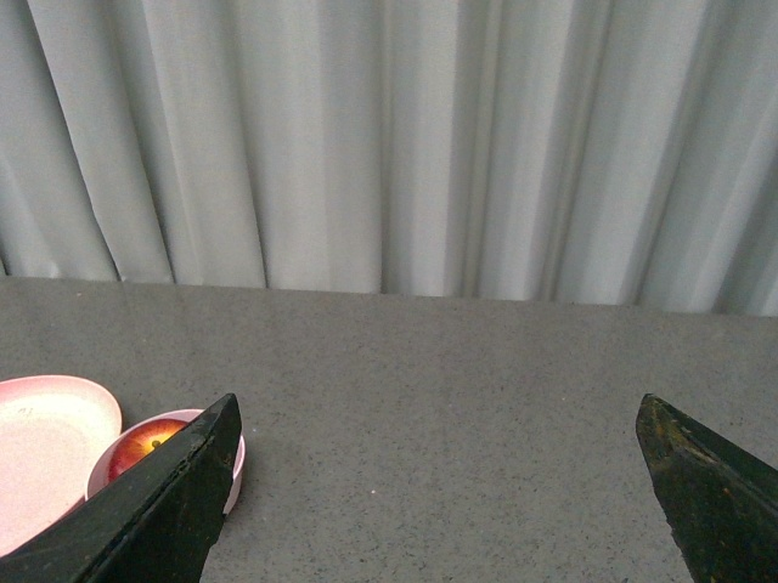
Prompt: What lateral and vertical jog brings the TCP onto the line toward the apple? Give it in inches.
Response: 8.2 inches left and 9.1 inches down, then it's aligned.

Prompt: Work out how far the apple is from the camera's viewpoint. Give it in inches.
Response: Close to 15.7 inches.

